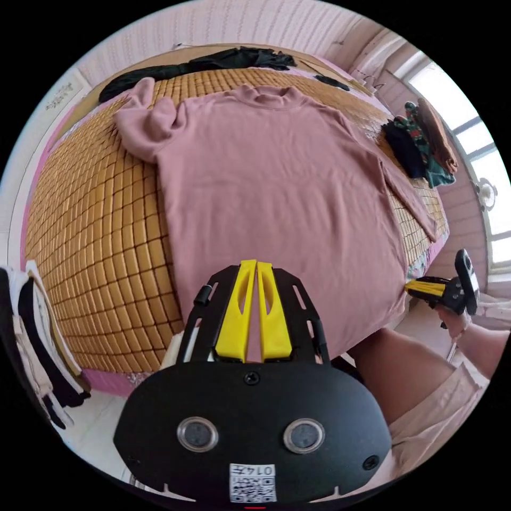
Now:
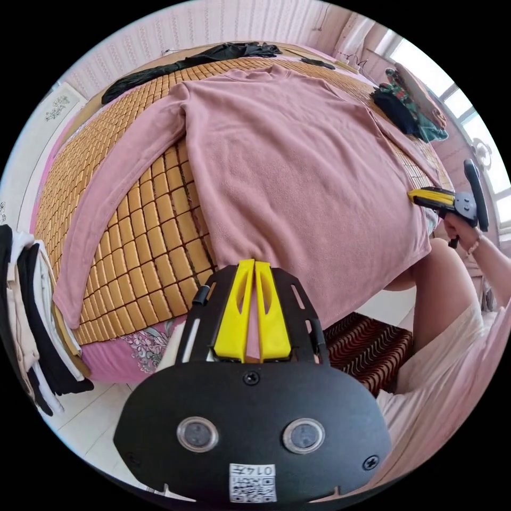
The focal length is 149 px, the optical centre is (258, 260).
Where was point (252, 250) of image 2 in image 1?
hidden
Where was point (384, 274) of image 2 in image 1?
[346, 340]
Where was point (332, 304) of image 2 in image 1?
hidden
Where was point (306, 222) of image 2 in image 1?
hidden
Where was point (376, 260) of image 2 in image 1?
[340, 336]
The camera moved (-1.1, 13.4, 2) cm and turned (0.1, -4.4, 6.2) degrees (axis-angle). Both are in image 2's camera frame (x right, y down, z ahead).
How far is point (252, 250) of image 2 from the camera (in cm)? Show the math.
Same point in image 1: hidden, so can't triangulate
Estimated depth ≈ 19.3 cm
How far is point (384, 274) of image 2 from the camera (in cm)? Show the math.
Same point in image 1: (346, 340)
Lens distortion: too large to triangulate
Estimated depth ≈ 22.9 cm
